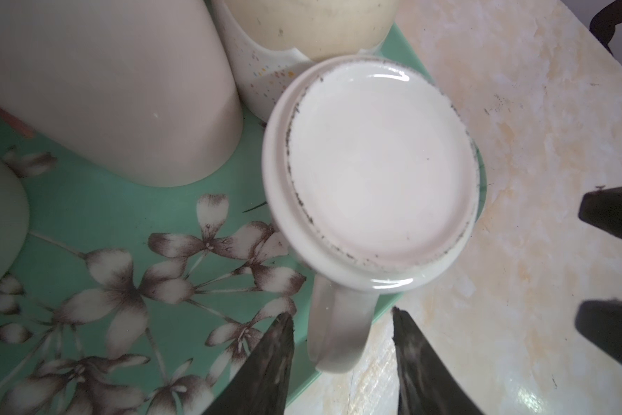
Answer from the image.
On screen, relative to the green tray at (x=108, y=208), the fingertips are lower.
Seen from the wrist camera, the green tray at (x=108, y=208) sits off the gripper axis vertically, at 2.5 cm up.
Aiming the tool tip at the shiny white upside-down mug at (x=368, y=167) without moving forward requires 1.0 cm right and 5.9 cm up.
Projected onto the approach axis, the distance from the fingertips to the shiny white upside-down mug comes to 1.6 cm.
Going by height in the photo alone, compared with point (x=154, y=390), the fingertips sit higher.
